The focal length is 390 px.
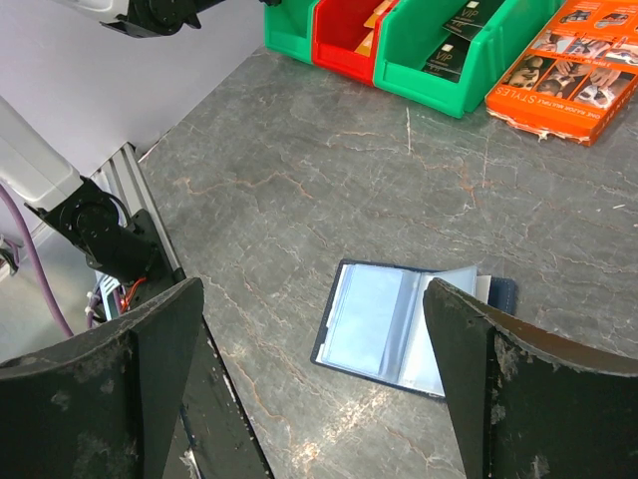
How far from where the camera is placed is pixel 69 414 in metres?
0.07

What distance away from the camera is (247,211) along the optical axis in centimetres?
49.1

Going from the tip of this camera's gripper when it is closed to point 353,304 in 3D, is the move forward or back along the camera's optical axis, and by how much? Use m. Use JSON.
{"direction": "forward", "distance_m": 0.207}

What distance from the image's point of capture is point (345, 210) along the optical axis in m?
0.42

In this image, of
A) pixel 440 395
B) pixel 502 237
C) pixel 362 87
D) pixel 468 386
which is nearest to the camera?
pixel 468 386

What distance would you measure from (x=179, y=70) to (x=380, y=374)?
2.083 ft

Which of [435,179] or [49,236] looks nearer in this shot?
[435,179]

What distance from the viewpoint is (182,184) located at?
23.00 inches

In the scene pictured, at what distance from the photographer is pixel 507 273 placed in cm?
31.6

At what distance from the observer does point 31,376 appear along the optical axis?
0.210 feet

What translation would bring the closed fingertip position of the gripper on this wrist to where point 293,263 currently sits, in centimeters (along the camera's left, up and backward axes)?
(2.3, -0.7, -27.1)

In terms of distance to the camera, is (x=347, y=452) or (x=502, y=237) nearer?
(x=347, y=452)

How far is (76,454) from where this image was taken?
0.234 feet

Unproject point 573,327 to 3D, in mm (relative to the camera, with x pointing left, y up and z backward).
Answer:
(-184, -62, -278)

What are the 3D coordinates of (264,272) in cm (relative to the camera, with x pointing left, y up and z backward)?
(5.8, -3.5, -43.3)

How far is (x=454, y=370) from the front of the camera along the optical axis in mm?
119

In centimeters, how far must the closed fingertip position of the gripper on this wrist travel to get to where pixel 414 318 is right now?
19.8

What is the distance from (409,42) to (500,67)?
11.1cm

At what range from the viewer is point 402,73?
41.2cm

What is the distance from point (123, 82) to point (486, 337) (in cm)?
74.1

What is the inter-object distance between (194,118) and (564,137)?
54.1cm

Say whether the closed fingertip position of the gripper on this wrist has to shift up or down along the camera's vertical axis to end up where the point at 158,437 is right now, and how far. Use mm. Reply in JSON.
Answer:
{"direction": "down", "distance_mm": 37}

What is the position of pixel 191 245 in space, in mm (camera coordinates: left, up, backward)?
(164, -7, -510)

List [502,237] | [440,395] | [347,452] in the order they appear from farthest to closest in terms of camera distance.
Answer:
[502,237], [347,452], [440,395]

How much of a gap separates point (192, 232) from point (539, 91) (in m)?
0.42

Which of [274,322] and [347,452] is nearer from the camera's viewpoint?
[347,452]

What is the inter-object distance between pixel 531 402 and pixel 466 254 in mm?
276
